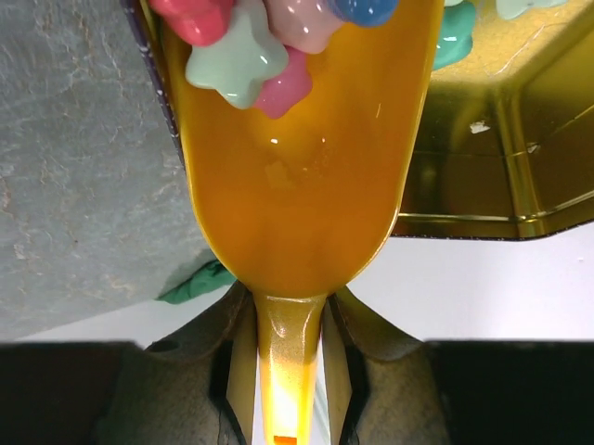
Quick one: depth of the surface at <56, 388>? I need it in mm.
approx. 31 millimeters
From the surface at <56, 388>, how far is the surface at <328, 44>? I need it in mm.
approx. 83 millimeters
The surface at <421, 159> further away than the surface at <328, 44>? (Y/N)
Y
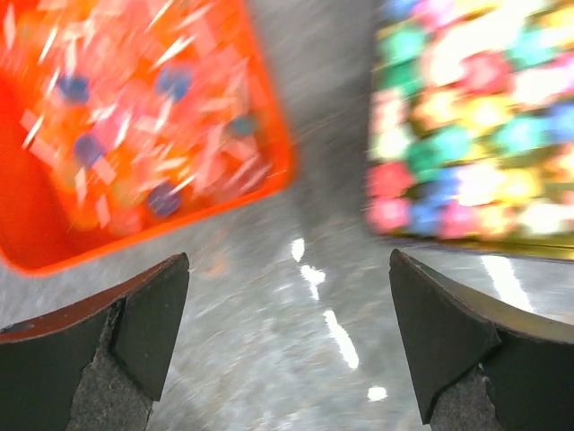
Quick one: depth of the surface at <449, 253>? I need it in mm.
approx. 232 millimeters
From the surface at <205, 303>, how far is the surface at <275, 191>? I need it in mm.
approx. 99 millimeters
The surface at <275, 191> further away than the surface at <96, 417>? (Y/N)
Y
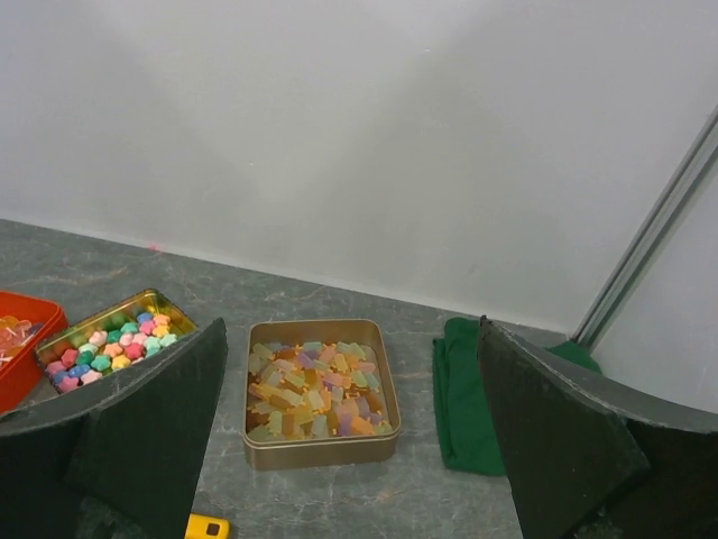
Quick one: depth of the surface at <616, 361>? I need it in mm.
approx. 649 millimeters
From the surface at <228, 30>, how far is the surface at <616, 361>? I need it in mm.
approx. 717 millimeters
